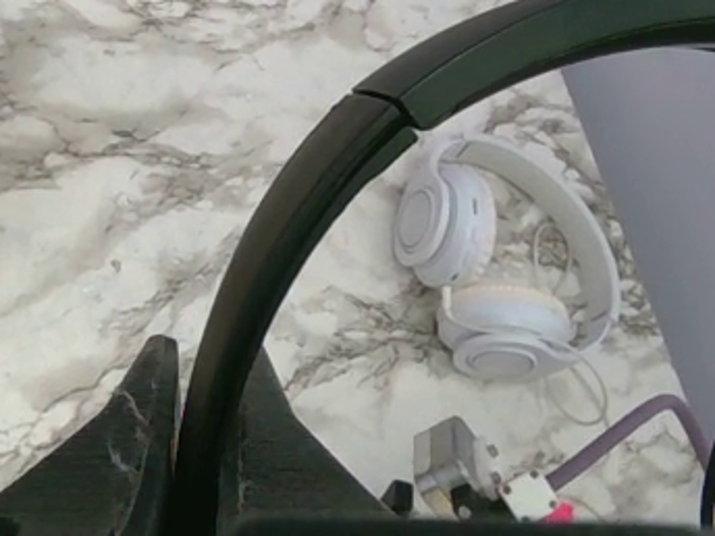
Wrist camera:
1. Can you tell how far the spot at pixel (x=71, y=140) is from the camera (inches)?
22.4 inches
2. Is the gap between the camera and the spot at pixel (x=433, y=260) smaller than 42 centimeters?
No
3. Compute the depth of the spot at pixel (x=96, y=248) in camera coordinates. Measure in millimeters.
559 millimeters
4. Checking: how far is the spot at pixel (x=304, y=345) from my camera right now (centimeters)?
61.8 centimeters
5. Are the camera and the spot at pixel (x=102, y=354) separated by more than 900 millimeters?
No
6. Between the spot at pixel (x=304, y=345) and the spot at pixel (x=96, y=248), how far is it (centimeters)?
15.6 centimeters
